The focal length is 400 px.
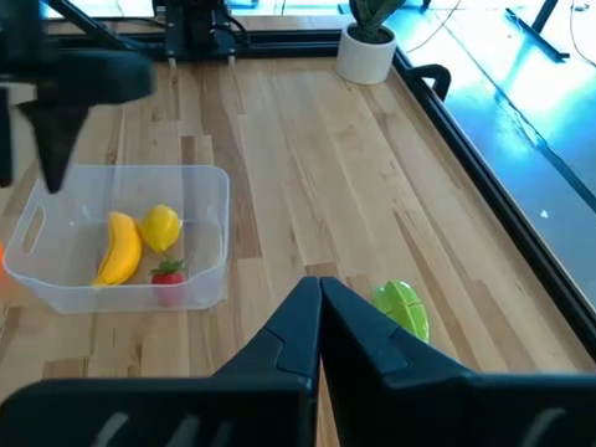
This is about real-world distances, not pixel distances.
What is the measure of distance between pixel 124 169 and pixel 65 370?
21.1 cm

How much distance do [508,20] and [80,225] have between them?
12.163 ft

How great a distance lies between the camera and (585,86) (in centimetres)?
268.1

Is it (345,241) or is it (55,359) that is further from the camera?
(345,241)

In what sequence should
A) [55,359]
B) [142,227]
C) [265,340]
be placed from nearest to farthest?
[265,340] → [55,359] → [142,227]

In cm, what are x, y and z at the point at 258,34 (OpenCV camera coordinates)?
(-7.6, -36.5, 77.6)

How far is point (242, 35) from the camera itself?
755 mm

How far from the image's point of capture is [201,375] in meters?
0.373

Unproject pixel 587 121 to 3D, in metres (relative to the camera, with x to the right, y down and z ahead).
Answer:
(1.703, -0.602, 2.428)

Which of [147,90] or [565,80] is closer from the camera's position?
[147,90]

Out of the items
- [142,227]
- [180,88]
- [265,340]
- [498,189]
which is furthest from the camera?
[180,88]

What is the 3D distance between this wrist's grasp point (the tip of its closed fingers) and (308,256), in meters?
0.365

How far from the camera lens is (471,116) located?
91.64 inches

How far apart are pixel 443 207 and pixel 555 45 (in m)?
3.056

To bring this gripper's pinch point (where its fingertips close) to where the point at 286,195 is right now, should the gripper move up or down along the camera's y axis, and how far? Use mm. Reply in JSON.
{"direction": "up", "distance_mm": 56}

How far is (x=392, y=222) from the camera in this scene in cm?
52.3

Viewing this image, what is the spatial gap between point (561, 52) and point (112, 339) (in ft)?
11.063

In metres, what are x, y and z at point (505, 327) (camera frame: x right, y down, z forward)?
(0.225, 0.113, 0.444)

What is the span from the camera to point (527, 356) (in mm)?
425

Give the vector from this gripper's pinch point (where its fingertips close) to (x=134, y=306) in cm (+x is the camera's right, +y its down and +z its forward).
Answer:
(-16.9, 6.3, 28.6)

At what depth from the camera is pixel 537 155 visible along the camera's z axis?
7.093 ft

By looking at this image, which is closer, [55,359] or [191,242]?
[55,359]

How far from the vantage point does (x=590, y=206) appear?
1968 mm

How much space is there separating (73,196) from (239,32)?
476 mm

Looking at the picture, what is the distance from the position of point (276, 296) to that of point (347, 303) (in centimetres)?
35.5

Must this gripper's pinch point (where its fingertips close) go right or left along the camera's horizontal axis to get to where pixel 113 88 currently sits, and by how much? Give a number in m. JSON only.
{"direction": "left", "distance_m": 0.130}

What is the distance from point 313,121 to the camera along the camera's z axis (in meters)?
0.643
